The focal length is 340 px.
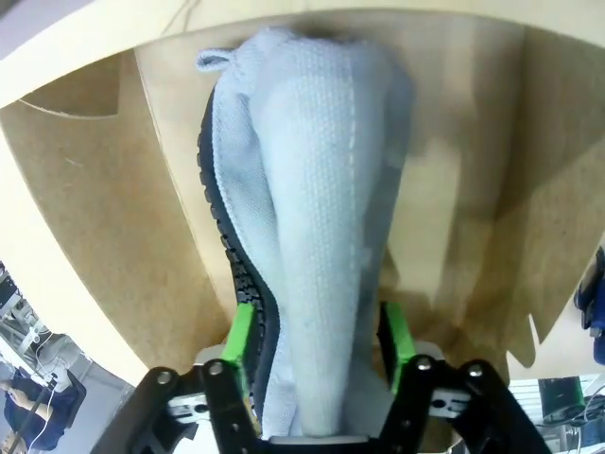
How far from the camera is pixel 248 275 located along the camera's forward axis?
14.4 cm

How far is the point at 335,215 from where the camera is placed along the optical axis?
7.7 centimetres

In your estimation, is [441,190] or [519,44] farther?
[441,190]

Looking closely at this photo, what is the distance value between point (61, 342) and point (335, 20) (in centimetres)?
237.6

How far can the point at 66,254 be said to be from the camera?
12.4 centimetres

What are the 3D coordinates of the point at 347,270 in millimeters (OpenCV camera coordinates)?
(11, 9, 82)

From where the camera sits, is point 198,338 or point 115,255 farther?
point 198,338

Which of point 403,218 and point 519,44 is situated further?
point 403,218

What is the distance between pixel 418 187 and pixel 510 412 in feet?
0.379

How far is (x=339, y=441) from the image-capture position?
8.3 centimetres

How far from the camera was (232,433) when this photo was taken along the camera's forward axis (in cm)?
8.1

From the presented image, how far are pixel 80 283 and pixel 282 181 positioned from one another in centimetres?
12.0

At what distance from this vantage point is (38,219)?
0.378 feet

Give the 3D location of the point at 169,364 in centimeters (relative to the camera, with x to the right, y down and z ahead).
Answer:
(-8.5, 8.4, 19.5)

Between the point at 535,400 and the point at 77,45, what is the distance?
79.0 centimetres

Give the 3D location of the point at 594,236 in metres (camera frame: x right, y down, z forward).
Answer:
(0.078, 0.001, 0.067)

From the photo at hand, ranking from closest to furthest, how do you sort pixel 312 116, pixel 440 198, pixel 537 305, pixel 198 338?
pixel 312 116 < pixel 537 305 < pixel 440 198 < pixel 198 338

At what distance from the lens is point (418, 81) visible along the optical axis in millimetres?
131

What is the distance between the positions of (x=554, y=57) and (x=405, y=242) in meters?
0.127

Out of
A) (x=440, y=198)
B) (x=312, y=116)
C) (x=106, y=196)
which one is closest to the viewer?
(x=312, y=116)

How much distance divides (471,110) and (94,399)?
14.075 ft

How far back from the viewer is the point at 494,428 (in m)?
0.074

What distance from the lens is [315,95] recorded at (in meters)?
0.070
